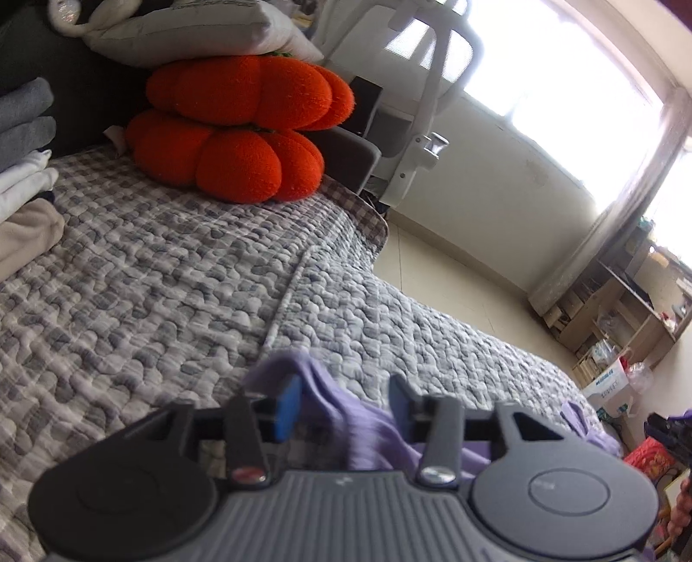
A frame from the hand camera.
Question: If I'm looking through this camera, how far away is point [345, 217]?
[A] 1.34 m [B] 5.45 m [C] 2.70 m [D] 0.66 m
Answer: D

Question: If I'm looking through this camera, how far away is the grey quilted bed seen at [172, 281]?
[A] 0.27 m [B] 0.58 m
Answer: A

Question: If I'm looking through this camera, how far away is point [467, 119]?
[A] 1.81 m [B] 0.40 m [C] 0.85 m [D] 3.86 m
Answer: A

Question: If I'm looking through this camera, how far away is point [192, 260]?
[A] 2.81 m [B] 0.30 m [C] 1.33 m [D] 0.63 m
Answer: B

Question: If I'm looking through this camera, how far away is point [451, 230]?
[A] 6.95 m [B] 1.24 m [C] 2.20 m [D] 3.91 m
Answer: C

Question: If I'm looking through this camera, how far away is point [357, 60]?
[A] 0.37 m [B] 0.19 m [C] 0.72 m
Answer: C

Question: What distance is point [464, 120] from the camera at?
[A] 1.81 m [B] 1.02 m
Answer: A

Question: how far is it point [451, 230] to point [357, 60]
[A] 2.54 m [B] 1.66 m
Answer: B

